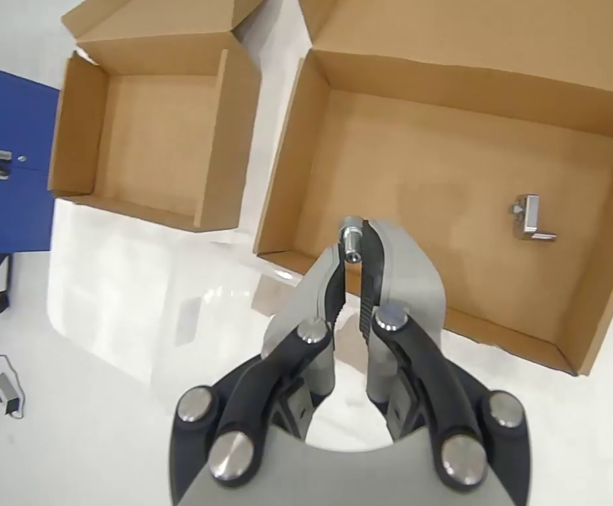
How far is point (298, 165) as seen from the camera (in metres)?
0.353

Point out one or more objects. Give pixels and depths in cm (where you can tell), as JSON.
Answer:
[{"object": "small silver bolt", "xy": [351, 238]}, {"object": "L-shaped metal bracket", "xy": [532, 218], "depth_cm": 26.2}]

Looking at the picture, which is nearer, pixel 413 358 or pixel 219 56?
pixel 413 358

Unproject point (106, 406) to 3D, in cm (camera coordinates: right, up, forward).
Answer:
(-101.3, -78.2, 168.3)

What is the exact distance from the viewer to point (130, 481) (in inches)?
63.71

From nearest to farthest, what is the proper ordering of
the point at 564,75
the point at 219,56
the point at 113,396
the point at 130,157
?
the point at 564,75 → the point at 219,56 → the point at 130,157 → the point at 113,396

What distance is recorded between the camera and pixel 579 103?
0.226 m

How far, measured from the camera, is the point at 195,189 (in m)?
0.463

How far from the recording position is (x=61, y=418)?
1849mm

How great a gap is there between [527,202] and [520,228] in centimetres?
2.6

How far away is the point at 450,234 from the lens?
1.028 ft

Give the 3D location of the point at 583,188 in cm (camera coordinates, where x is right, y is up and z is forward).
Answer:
(25.9, 6.0, 26.0)

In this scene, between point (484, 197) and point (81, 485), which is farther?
point (81, 485)

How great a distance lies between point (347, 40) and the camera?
0.956 ft

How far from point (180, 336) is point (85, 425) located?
1.896 m

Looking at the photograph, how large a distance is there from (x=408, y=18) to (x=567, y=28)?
133 mm

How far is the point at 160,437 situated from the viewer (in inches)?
60.09

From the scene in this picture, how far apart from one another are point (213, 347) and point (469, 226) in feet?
1.214
